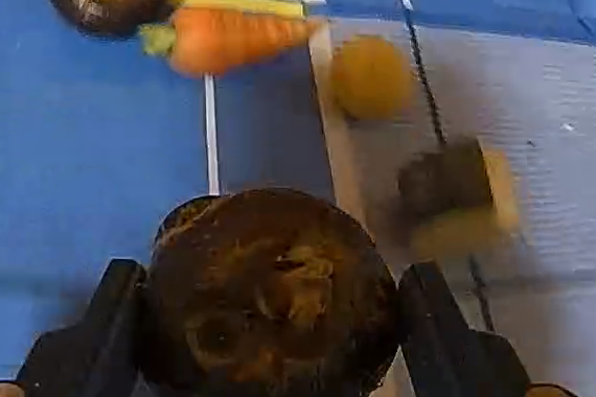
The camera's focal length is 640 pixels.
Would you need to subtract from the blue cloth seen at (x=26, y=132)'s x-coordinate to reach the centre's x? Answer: No.
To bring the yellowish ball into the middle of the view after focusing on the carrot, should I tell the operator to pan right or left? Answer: Right.
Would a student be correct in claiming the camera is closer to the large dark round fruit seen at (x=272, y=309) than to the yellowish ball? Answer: Yes.
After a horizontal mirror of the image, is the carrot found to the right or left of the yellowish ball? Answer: Right.
